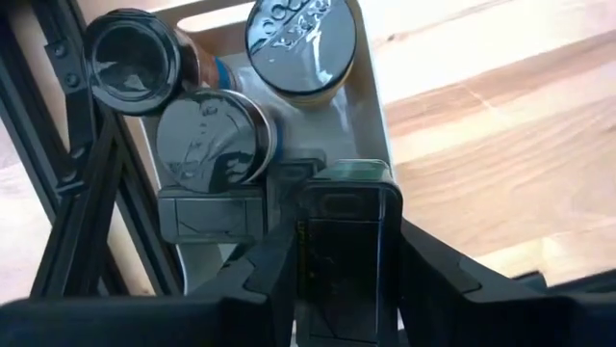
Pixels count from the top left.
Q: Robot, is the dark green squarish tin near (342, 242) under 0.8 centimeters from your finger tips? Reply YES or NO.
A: NO
